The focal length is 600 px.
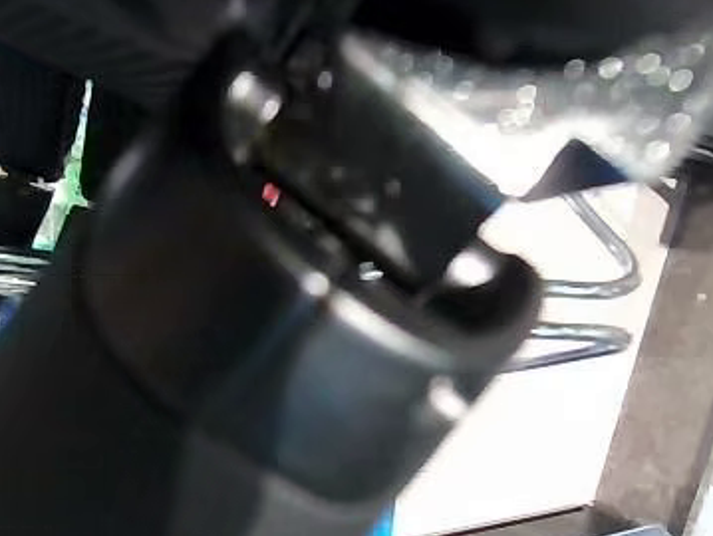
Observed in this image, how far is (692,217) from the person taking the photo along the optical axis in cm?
101.6

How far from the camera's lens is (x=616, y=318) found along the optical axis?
100.3 cm

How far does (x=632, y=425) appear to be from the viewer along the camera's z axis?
1.051m

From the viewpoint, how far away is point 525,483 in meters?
0.965

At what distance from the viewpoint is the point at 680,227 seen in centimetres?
102.6

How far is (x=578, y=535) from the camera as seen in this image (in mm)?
970

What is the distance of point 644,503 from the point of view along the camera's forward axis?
1.025 meters

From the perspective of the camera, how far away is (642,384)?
3.423ft

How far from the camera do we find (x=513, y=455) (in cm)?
93.1
